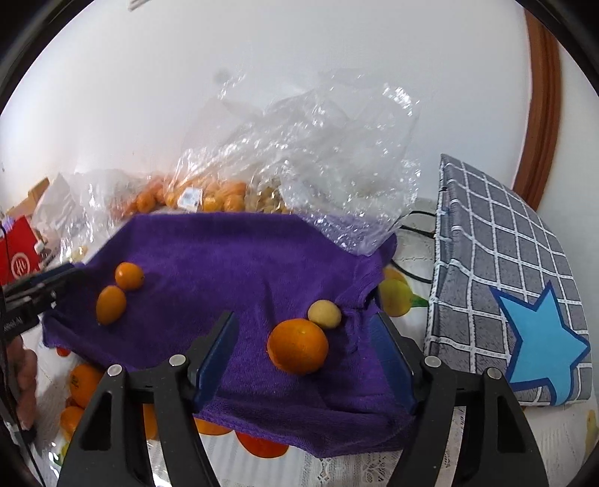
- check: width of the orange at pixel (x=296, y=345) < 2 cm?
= No.
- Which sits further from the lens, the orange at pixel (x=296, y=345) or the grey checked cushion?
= grey checked cushion
